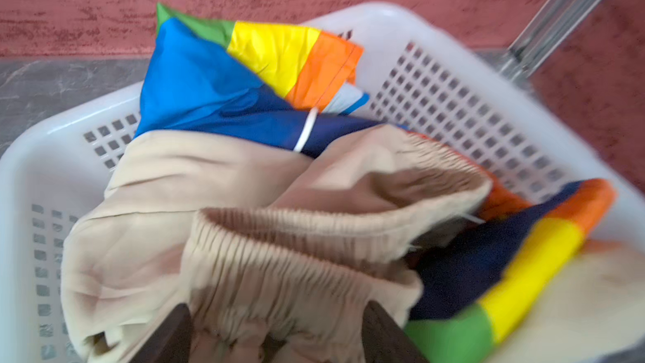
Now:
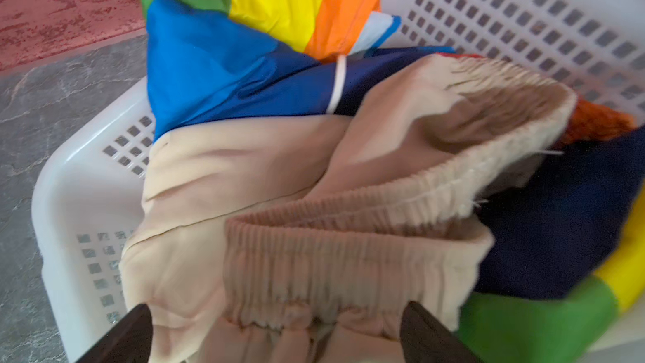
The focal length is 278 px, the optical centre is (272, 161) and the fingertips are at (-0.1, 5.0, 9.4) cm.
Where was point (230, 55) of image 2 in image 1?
[221, 80]
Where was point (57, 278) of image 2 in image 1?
[0, 236]
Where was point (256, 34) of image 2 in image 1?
[247, 71]
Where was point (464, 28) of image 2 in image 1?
[418, 114]
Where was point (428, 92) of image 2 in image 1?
[380, 151]
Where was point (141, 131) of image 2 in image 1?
[124, 127]
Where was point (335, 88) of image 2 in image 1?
[304, 132]
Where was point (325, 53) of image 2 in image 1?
[302, 104]
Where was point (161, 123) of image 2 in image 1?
[145, 123]
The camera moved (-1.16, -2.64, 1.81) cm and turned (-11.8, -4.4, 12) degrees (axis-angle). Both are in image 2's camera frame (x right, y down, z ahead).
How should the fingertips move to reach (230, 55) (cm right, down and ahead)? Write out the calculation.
Same point in image 1: (221, 80)
Lens distortion: small
Corrected for the turn = (221, 80) rotated by (11.8, 4.4, -12) degrees = (216, 27)
Shift in y = 27 - 55 = -28 px
Pixels from centre = 27 - 161 = -134 px
Depth = (focal length * move down - pixels from centre * move ahead) / shift = (278 * (-2.64) - (-134) * 1.81) / (-28) = (-733.92 - (-242.54)) / (-28) = -491.38 / (-28) = 17.5 cm
Right of the camera ~ -2.6 cm
Down from the camera ~ -6.2 cm
Offset = (right, down, depth) - fingertips = (-2.6, -6.2, 17.5) - (-0.1, 5.0, 9.4) = (-2.5, -11.2, 8.1) cm
Would closing now pinch that exact spot? no
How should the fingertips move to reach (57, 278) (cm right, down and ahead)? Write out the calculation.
Same point in image 1: (0, 236)
Lens distortion: small
Corrected for the turn = (0, 236) rotated by (11.8, 4.4, -12) degrees = (64, 221)
Shift in y = 221 - 278 = -57 px
Pixels from centre = 221 - 161 = 60 px
Depth = (focal length * move down - pixels from centre * move ahead) / shift = (278 * (-2.64) - 60 * 1.81) / (-57) = (-733.92 - 108.6) / (-57) = -842.52 / (-57) = 14.8 cm
Right of the camera ~ -11.5 cm
Down from the camera ~ 5.9 cm
Offset = (right, down, depth) - fingertips = (-11.5, 5.9, 14.8) - (-0.1, 5.0, 9.4) = (-11.4, 0.9, 5.4) cm
Would closing now pinch that exact spot? no
